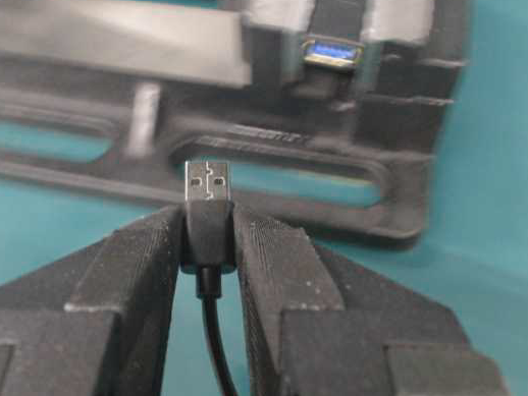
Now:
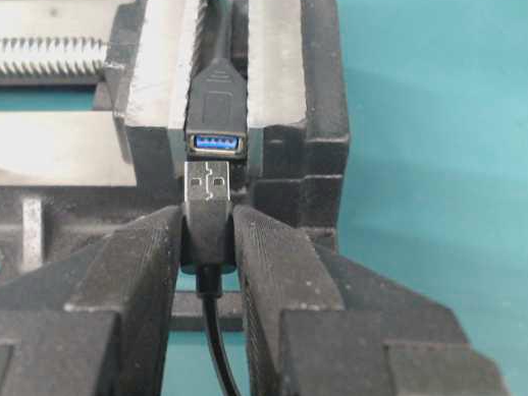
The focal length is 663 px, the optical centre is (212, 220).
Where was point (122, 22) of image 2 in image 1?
out of view
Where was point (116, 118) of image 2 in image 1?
[242, 15]
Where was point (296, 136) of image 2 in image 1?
[412, 55]
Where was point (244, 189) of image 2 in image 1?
[351, 103]
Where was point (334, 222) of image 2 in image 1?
[435, 149]
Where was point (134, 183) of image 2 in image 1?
[247, 82]
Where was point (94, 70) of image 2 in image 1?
out of view
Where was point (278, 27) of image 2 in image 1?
out of view
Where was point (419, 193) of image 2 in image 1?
[527, 136]
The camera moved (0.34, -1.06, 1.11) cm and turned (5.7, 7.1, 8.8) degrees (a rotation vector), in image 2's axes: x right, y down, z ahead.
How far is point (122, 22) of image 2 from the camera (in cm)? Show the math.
Same point in image 1: out of view, so can't triangulate
Estimated depth: about 22.2 cm
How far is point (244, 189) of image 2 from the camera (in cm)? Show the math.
Same point in image 1: (351, 103)
Lens distortion: small
Without the rotation = (351, 103) rotated by (-5.7, -7.1, -8.8) degrees = (252, 158)
Parallax in y = 158 - 189 = -31 px
Pixels from centre = 158 - 220 = -62 px
Depth = (focal length * move down - pixels from centre * move ahead) / parallax = (663 * (-1.06) - (-62) * 1.11) / (-31) = (-702.78 - (-68.82)) / (-31) = -633.96 / (-31) = 20.5 cm
